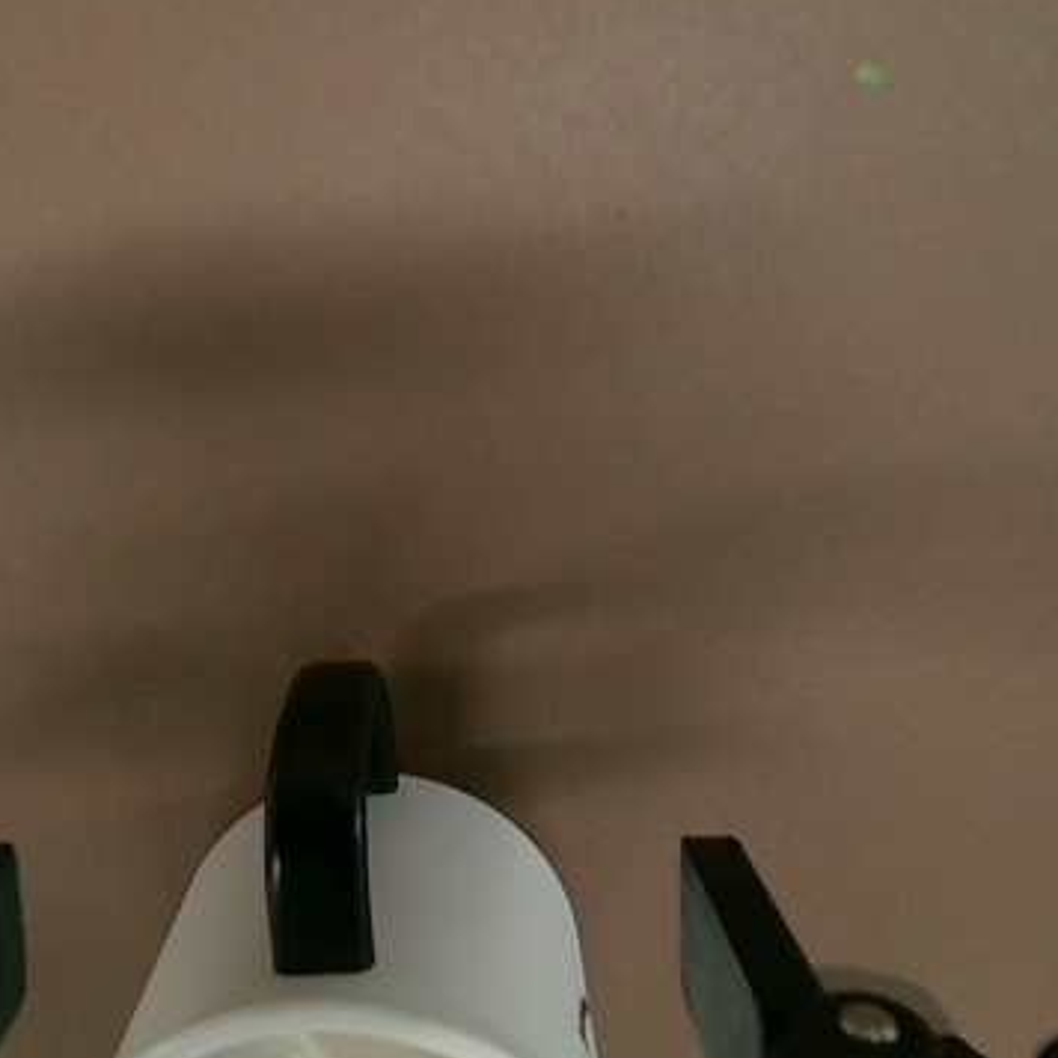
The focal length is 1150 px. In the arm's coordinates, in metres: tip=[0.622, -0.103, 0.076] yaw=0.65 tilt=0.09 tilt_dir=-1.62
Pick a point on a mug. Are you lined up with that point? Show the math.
Mug: at (370, 973)
Where the gripper would land: (366, 787)
Offset right in the image ≈ 0.001 m
Offset up in the image ≈ -0.031 m
Image right, in the arm's axes = (cos(yaw), sin(yaw)) = (cos(0.65), sin(0.65)) = (0.796, 0.605)
Image up, in the arm's axes = (-sin(yaw), cos(yaw)) = (-0.605, 0.796)
Move = offset right × image right + offset up × image up = 0.001 × (0.796, 0.605) + (-0.031) × (-0.605, 0.796) = (0.020, -0.024) m
Target = tip + move = (0.622, -0.103) + (0.020, -0.024) = (0.642, -0.127) m
Distance to move = √(0.020² + (-0.024)²) = 0.031 m
Lined up (within 0.02 m)? 0.031 ≥ 0.02, so no
